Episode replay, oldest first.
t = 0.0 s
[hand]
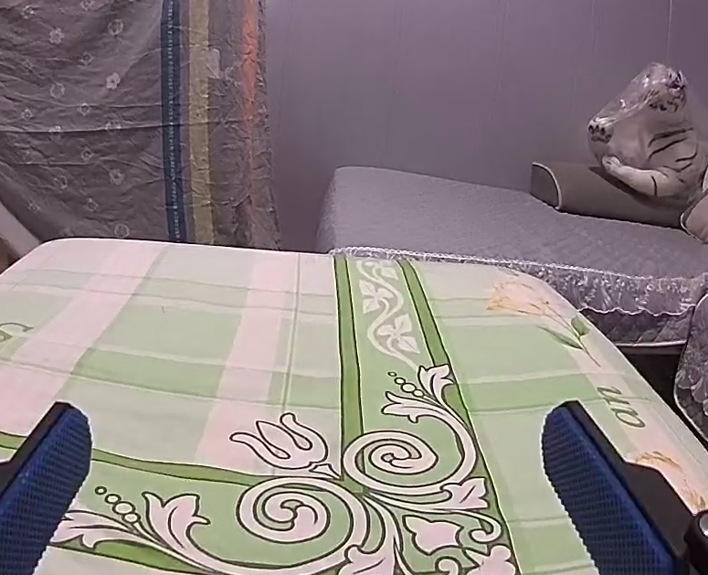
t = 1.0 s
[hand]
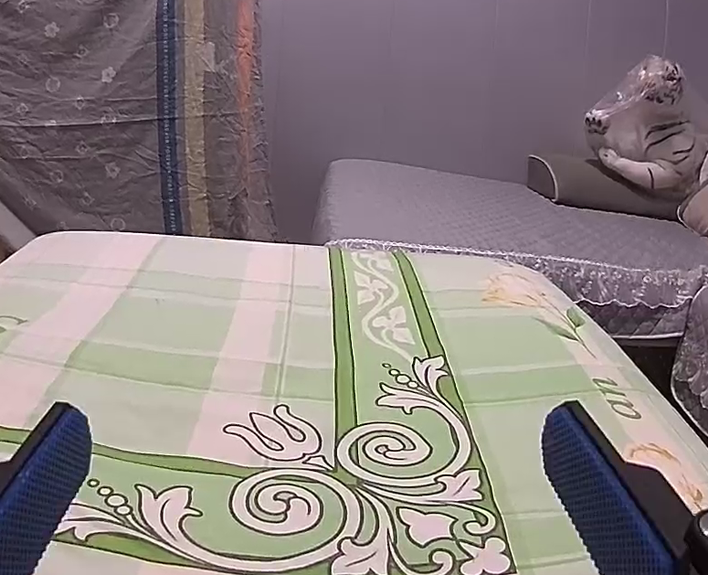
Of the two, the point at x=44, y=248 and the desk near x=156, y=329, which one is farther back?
point at x=44, y=248
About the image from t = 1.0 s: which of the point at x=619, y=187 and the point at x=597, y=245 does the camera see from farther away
point at x=619, y=187
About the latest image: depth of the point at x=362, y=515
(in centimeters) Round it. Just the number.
32
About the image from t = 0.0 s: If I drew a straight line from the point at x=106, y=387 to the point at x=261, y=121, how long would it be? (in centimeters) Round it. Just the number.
133
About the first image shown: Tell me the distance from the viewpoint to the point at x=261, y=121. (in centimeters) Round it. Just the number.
161
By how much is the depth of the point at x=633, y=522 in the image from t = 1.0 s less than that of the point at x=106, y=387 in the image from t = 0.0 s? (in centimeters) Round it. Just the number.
34
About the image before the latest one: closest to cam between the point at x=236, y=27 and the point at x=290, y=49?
point at x=236, y=27
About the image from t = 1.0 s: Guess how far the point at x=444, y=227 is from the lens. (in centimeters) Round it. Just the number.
141
